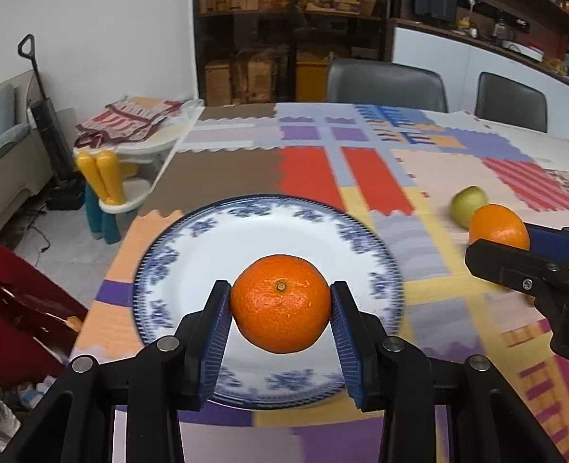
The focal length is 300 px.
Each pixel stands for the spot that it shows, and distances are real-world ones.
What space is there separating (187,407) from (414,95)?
853 millimetres

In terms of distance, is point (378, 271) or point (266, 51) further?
point (266, 51)

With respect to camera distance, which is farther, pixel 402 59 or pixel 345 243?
pixel 402 59

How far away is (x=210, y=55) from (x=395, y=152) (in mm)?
1127

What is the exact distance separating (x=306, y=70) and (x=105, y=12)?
119.5 cm

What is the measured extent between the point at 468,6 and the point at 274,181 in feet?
5.927

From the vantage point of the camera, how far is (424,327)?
21.2cm

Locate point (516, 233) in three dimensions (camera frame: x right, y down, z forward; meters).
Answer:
(0.116, 0.003, 0.115)

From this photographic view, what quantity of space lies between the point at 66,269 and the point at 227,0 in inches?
58.46

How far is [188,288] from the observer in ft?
0.769

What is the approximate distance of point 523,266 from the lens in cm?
9.9

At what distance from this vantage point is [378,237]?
0.273 meters

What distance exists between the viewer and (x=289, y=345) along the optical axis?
10.5 centimetres

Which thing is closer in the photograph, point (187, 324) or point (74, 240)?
point (187, 324)

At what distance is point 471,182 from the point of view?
39.0 centimetres

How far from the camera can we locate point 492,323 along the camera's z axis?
0.675ft

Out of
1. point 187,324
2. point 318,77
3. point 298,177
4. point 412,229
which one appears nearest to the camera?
point 187,324

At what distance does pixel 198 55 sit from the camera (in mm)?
1079

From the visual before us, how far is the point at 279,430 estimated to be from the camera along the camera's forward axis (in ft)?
0.508

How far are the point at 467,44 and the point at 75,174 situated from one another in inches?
91.49

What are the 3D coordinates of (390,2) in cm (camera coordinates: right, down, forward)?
(48.5, -101.7, 97.3)

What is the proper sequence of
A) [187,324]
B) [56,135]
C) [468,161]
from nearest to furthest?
[187,324] → [468,161] → [56,135]

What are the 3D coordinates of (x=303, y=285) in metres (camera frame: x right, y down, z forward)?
(0.007, 0.020, 0.108)
